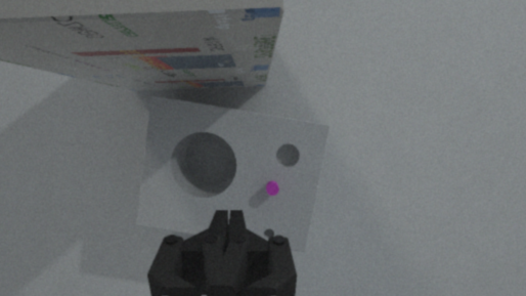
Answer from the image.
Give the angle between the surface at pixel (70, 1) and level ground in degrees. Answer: 0
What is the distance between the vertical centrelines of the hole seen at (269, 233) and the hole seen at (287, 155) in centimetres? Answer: 5
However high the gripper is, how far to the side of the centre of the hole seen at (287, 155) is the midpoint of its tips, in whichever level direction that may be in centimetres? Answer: 4
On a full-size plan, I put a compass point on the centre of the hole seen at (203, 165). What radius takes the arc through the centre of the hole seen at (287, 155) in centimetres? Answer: 6
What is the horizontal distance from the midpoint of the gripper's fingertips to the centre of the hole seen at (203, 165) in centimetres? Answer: 3
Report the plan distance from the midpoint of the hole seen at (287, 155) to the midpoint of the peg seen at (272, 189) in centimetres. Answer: 2
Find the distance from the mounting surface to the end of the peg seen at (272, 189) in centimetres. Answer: 1
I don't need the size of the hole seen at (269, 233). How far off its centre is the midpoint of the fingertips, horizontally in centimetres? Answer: 3
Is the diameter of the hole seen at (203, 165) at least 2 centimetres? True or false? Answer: true
